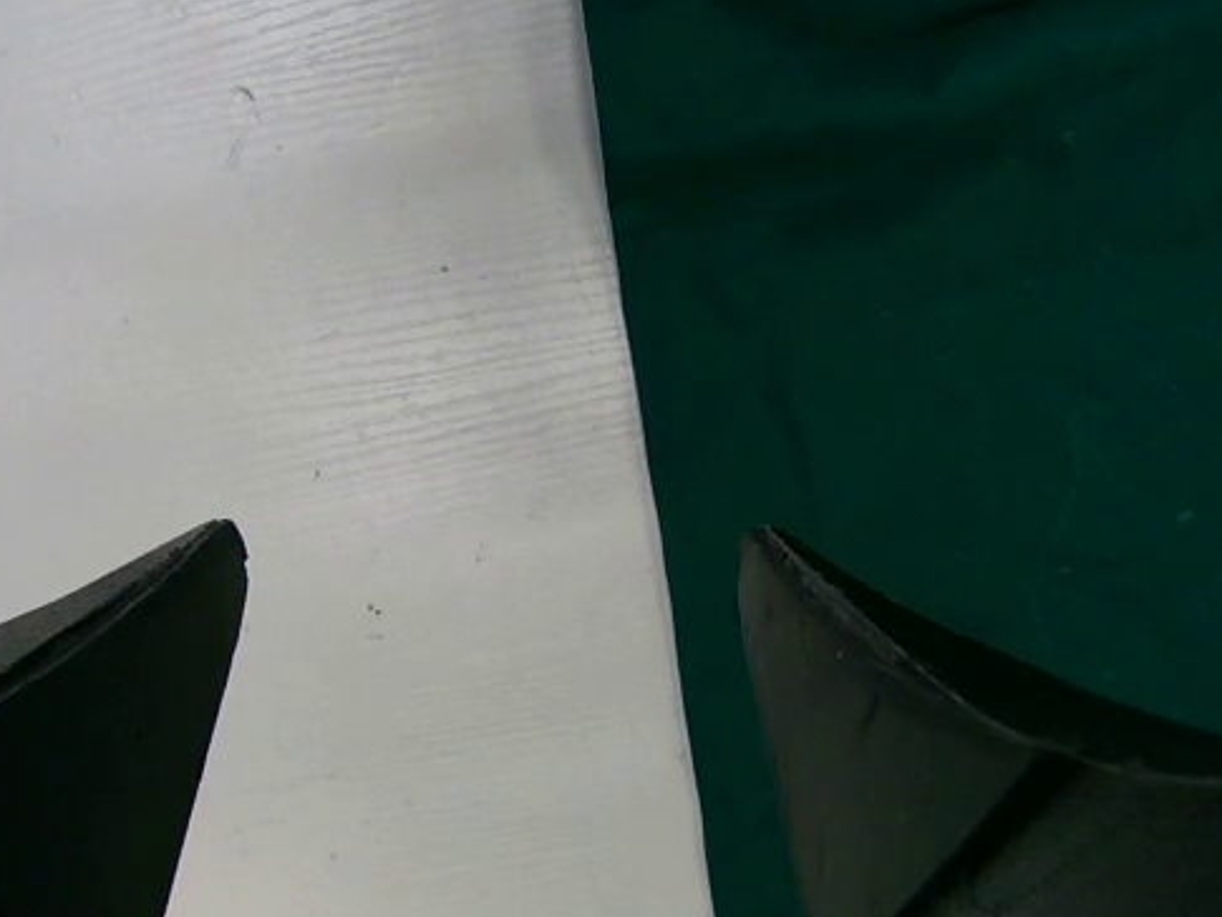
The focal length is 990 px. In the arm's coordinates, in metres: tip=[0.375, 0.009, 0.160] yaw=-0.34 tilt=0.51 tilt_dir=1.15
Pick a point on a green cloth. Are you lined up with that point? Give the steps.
Green cloth: at (971, 180)
Going straight down, the gripper lands at: (493, 305)
Gap right in the image ≈ 0.130 m
Gap up in the image ≈ 0.037 m
Image right, in the arm's axes = (cos(yaw), sin(yaw)) = (cos(-0.34), sin(-0.34)) = (0.943, -0.333)
Image up, in the arm's axes = (-sin(yaw), cos(yaw)) = (0.333, 0.943)
Move = gap right × image right + gap up × image up = 0.130 × (0.943, -0.333) + 0.037 × (0.333, 0.943) = (0.135, -0.008) m
Goal = tip + move = (0.375, 0.009) + (0.135, -0.008) = (0.510, 0.001) m
Length of the move = √(0.135² + (-0.008)²) = 0.135 m
Lined up (within 0.02 m)? 0.135 ≥ 0.02, so no
